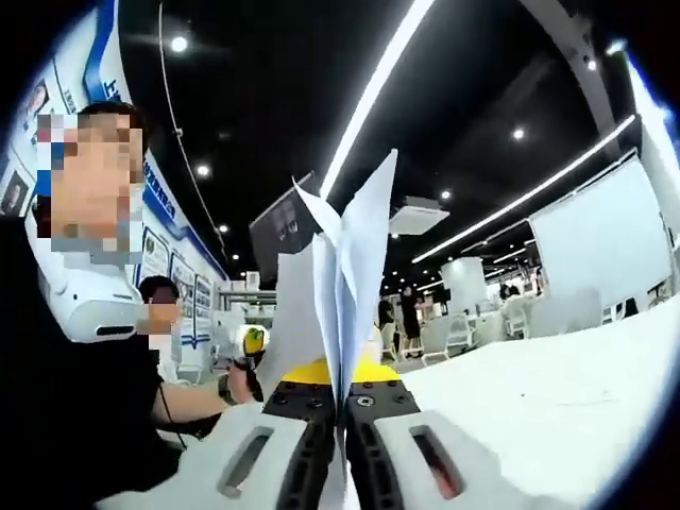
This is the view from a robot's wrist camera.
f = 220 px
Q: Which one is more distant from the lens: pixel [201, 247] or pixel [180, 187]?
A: pixel [201, 247]
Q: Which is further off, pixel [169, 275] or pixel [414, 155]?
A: pixel [414, 155]
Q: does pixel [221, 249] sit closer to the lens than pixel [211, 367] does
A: No
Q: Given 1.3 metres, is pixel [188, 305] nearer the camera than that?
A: No
